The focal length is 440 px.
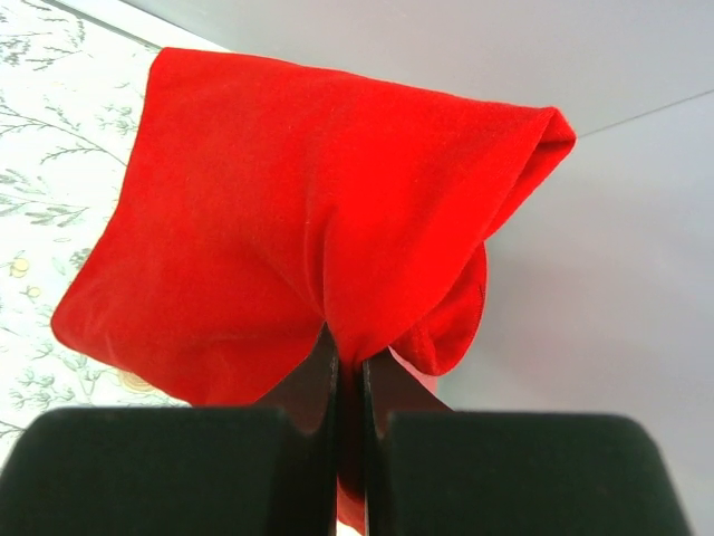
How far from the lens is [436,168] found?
121 millimetres

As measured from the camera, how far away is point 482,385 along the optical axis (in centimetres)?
40.2

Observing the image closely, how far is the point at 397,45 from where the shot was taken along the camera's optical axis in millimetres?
318

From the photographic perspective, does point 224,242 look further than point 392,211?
Yes

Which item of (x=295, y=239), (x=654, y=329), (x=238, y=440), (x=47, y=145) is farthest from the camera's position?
(x=47, y=145)

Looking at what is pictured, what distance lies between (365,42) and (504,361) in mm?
286

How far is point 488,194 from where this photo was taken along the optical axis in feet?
0.36

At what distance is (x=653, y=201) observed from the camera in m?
0.30

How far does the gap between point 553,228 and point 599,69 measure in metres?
0.13

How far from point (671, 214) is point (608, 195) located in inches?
2.14

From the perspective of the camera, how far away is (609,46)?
0.27 m

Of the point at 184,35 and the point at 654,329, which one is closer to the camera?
the point at 654,329

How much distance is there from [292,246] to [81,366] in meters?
0.25

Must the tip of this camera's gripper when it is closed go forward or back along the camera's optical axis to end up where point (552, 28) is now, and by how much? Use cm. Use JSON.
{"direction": "forward", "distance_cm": 11.6}

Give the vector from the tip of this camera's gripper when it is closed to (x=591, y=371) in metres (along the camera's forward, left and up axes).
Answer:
(0.162, -0.169, -0.051)

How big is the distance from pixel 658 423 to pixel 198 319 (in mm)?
272

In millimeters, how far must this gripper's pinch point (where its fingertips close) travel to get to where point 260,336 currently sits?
34

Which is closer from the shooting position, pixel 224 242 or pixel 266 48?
pixel 224 242

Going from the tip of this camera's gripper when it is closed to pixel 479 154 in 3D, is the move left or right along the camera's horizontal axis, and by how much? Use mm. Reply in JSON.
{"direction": "right", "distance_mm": 34}

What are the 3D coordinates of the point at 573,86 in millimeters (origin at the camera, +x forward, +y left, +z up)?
(315, -157, 135)

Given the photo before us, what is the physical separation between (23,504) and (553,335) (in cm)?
36.8

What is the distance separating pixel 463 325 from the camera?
14.4cm

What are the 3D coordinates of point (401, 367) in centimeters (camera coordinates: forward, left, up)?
(10.0, -1.0, -2.2)

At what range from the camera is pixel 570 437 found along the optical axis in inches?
1.26

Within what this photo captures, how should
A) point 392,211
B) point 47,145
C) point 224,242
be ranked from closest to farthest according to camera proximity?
point 392,211, point 224,242, point 47,145

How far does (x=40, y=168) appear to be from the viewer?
0.994 feet

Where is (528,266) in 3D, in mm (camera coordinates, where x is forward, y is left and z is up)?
(395, -154, 6)
